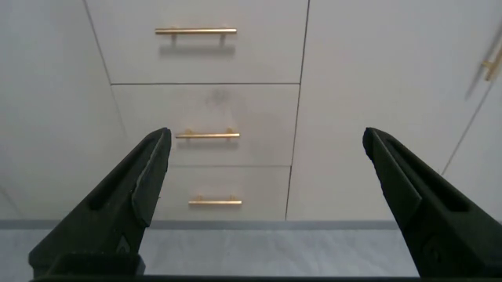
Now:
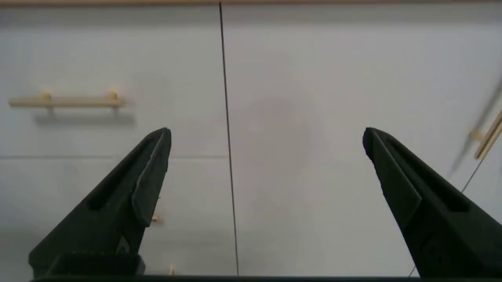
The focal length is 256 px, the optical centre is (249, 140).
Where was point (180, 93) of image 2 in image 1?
[272, 27]
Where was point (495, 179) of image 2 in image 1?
[500, 104]
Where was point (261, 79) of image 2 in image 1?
[331, 15]
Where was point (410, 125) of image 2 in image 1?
[436, 54]
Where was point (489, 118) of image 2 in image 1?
[495, 48]
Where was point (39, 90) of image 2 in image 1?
[173, 24]
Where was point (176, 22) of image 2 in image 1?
out of view
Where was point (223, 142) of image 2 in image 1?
[297, 69]
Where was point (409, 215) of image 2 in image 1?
on the gripper
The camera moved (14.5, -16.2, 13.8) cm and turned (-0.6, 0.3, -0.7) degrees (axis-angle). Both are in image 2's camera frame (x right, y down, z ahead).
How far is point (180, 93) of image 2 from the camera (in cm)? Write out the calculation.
In image 1: (272, 27)
Lens distortion: small
Without the rotation = (272, 27) rotated by (0.6, -0.3, 0.7) degrees = (272, 24)
Disparity in x = 272 − 180 = 92 px
Pixels from centre = 272 − 249 = 23 px
Depth = (focal length × move right − pixels from centre × move ahead) / disparity = (256 × 14.5 − 23 × 13.8) / 92 = (3712 − 317.4) / 92 = 3394.6 / 92 = 36.9 cm
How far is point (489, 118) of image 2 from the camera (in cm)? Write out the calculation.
In image 1: (495, 48)
Lens distortion: small
Without the rotation = (495, 48) rotated by (0.6, -0.3, 0.7) degrees = (494, 48)
Disparity in y = 48 − 118 = -70 px
Pixels from centre = 48 − 140 = -92 px
Depth = (focal length × move down − pixels from centre × move ahead) / disparity = (256 × (-16.2) − (-92) × 13.8) / (-70) = (-4147.2 − (-1269.6)) / (-70) = -2877.6 / (-70) = 41.1 cm
